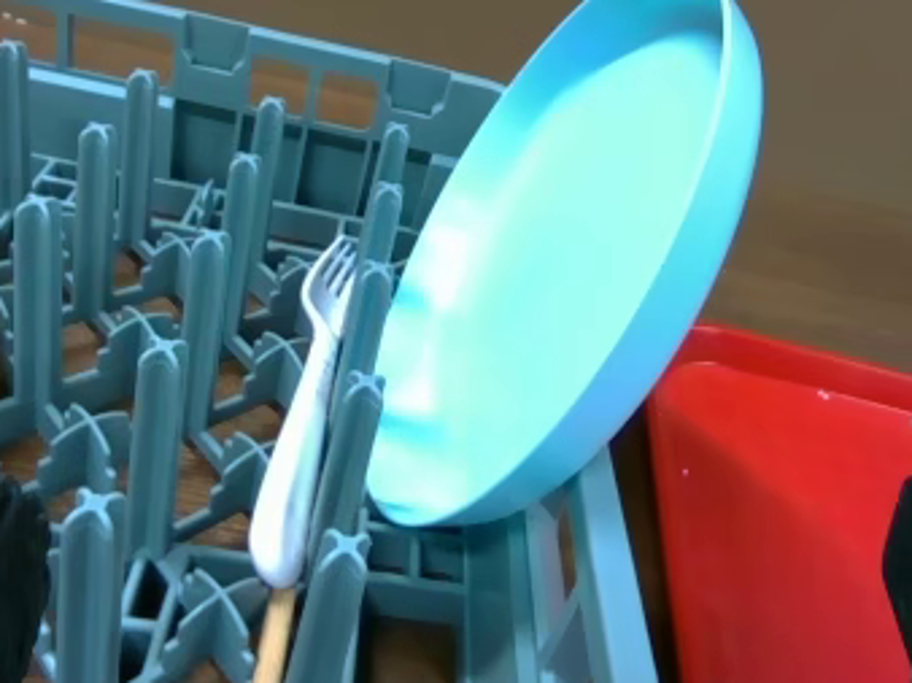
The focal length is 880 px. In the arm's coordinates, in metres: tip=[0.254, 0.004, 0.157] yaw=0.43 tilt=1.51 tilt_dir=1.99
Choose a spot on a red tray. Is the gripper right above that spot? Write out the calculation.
Red tray: at (794, 427)
Going straight down, the gripper lands: below the image
Gap right in the image ~ 0.196 m
Gap up in the image ~ 0.236 m
Image right, in the arm's axes = (cos(yaw), sin(yaw)) = (cos(0.43), sin(0.43)) = (0.909, 0.417)
Image up, in the arm's axes = (-sin(yaw), cos(yaw)) = (-0.417, 0.909)
Move = gap right * image right + gap up * image up = 0.196 * (0.909, 0.417) + 0.236 * (-0.417, 0.909) = (0.080, 0.296) m
Target = tip + move = (0.254, 0.004) + (0.080, 0.296) = (0.334, 0.300) m
Distance to move = sqrt(0.080**2 + 0.296**2) = 0.307 m
Lined up (within 0.02 m)? 0.307 >= 0.02, so no
